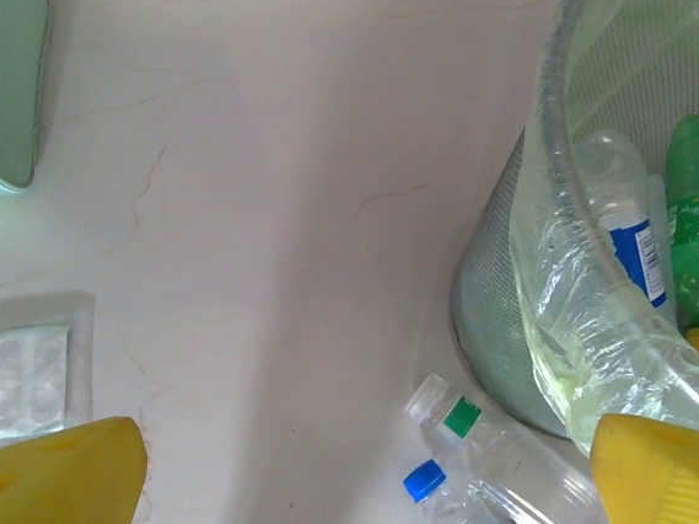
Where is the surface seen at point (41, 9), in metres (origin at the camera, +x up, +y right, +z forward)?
(0.262, -0.319, 0.502)

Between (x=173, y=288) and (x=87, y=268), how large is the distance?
0.082 meters

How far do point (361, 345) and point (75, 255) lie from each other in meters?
0.275

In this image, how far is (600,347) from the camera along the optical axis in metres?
0.147

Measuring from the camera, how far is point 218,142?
0.485 meters

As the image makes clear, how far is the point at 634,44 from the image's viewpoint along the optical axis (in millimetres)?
267

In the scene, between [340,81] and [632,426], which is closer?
[632,426]

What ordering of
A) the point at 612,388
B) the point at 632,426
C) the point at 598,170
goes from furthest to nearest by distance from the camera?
the point at 598,170 → the point at 612,388 → the point at 632,426

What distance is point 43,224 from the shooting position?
45.5 centimetres

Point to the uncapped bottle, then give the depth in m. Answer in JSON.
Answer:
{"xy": [519, 460], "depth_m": 0.352}

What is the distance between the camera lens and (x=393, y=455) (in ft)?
1.285

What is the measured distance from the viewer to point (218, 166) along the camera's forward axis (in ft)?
1.560

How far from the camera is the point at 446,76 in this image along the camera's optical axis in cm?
51.3

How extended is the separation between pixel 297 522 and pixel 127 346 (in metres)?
0.205

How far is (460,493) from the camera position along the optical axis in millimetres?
356

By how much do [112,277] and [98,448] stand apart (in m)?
0.398

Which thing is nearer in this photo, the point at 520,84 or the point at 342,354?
the point at 342,354

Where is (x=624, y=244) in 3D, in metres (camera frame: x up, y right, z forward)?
(0.008, 0.127, 0.219)
